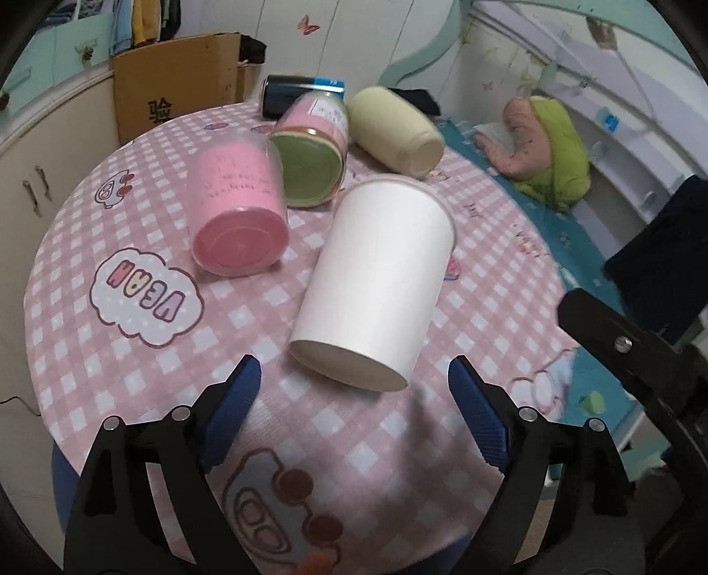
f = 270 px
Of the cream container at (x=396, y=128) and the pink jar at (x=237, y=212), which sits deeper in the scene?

the cream container

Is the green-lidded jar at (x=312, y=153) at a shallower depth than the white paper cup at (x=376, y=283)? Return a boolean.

false

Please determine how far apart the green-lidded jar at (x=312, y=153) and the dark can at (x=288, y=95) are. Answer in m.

~0.199 meters

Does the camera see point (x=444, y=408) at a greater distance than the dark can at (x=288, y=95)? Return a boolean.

false

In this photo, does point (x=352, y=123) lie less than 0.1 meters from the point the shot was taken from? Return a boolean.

false

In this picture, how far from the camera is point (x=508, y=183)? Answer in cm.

~115.5 centimeters

